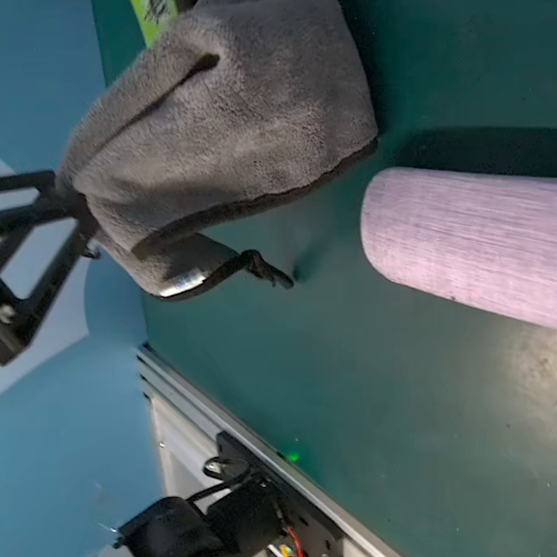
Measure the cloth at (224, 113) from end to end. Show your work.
Real size ≈ 16.7 cm
Endpoints: (97, 224), (341, 12)
Size in pixels = √((341 - 97)² + (224 - 12)²) = 323 px
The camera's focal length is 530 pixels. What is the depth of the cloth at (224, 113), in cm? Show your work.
Depth = focal length × real size / size in pixels = 530 × 16.7 / 323 = 27.4 cm
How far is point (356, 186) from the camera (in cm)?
34.0
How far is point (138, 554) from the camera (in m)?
0.470
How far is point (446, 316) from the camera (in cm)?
31.5
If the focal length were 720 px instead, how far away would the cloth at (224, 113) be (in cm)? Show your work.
Depth = focal length × real size / size in pixels = 720 × 16.7 / 323 = 37.2 cm
